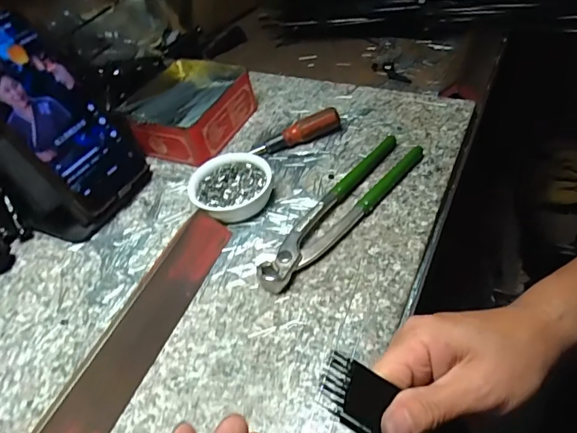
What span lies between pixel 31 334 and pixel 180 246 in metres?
0.126

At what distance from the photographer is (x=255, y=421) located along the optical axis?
0.979 ft

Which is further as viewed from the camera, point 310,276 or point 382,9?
point 382,9

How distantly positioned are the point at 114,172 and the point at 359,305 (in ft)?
0.849

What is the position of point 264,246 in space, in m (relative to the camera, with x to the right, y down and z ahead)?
(-0.018, 0.025, 0.397)

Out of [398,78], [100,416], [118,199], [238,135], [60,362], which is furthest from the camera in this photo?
[398,78]

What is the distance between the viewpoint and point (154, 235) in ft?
1.416

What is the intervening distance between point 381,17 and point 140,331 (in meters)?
0.524

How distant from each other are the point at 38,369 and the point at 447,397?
28.6 cm

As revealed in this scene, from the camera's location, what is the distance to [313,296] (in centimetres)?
35.4

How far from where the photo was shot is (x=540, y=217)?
1.182 meters

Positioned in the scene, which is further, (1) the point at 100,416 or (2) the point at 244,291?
(2) the point at 244,291

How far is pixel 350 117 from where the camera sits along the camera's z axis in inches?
19.97

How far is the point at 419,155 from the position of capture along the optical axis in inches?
17.22

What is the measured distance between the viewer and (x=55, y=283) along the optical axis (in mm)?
413

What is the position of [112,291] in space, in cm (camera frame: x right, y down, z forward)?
(-13.8, 6.0, 39.4)

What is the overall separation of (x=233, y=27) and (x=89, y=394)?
603 millimetres

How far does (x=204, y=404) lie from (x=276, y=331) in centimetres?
6.6

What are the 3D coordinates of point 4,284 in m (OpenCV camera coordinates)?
(-0.234, 0.056, 0.423)

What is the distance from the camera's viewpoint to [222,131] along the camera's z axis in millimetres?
500

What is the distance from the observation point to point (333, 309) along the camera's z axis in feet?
1.126

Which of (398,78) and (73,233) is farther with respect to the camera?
(398,78)

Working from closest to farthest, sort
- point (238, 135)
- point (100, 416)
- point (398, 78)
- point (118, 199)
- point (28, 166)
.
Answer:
point (100, 416)
point (28, 166)
point (118, 199)
point (238, 135)
point (398, 78)
